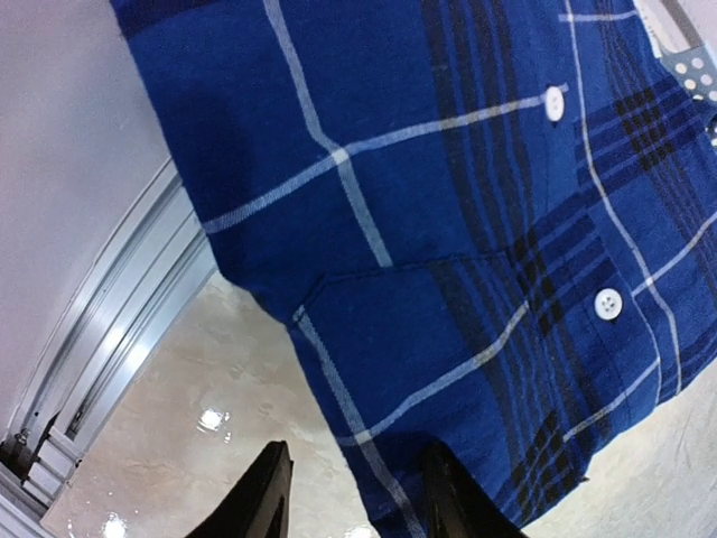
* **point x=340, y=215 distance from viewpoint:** 8.8 cm
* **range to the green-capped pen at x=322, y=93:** no green-capped pen visible
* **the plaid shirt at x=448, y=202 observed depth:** 10.7 cm
